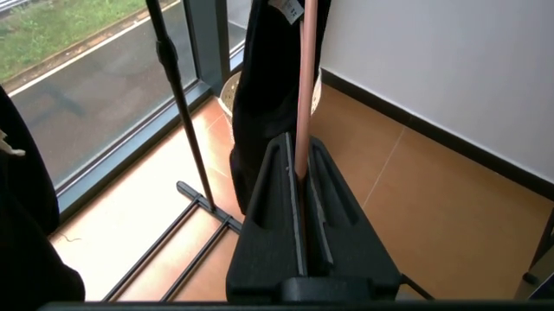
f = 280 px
Query: Which one is closer to the lens, the spot at (460, 130) or the spot at (41, 102), in this image?
Result: spot at (41, 102)
Query: Relative to the camera, is the spot at (28, 34) nearer than the spot at (409, 252)?
Result: Yes
Query: Is the spot at (332, 71) nearer to the camera than the spot at (178, 35), or the other way round?
Result: spot at (178, 35)
Query: What's the z-distance of the spot at (354, 41) from the camera in meters? Leave out the unit.
Result: 1.41
